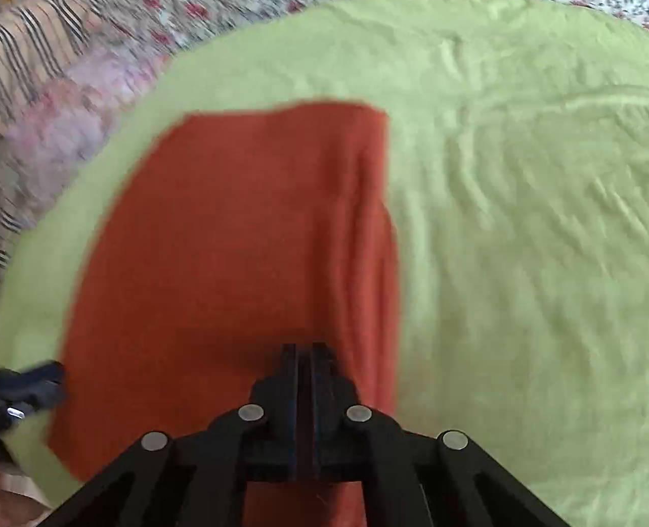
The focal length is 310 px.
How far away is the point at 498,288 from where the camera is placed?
0.442ft

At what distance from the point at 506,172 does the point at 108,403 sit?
293 millimetres

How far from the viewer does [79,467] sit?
124 mm

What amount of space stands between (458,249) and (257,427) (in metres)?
0.135

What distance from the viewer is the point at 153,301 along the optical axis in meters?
0.162

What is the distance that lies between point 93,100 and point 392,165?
2.000 ft

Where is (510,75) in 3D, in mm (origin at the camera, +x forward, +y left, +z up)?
(215, -179, 178)

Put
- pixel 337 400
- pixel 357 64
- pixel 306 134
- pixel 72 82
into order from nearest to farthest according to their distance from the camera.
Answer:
pixel 337 400, pixel 306 134, pixel 357 64, pixel 72 82

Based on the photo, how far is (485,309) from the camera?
5.19 inches

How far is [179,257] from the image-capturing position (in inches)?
6.70

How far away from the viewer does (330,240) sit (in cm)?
14.0

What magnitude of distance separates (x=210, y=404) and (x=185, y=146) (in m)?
0.206

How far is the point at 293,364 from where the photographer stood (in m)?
0.104

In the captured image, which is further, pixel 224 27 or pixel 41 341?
pixel 224 27

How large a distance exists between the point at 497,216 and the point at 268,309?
0.447ft

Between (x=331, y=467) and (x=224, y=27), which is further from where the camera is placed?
(x=224, y=27)

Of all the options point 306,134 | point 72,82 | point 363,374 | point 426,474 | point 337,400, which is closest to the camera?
point 426,474

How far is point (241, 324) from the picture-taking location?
0.452 ft

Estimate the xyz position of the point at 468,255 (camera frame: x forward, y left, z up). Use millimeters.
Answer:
(153, -77, 4)

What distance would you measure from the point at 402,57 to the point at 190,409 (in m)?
0.349

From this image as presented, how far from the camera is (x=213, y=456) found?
59 millimetres

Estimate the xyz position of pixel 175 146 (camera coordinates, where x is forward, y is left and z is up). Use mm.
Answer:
(235, 128, 103)

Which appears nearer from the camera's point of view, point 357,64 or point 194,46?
point 357,64
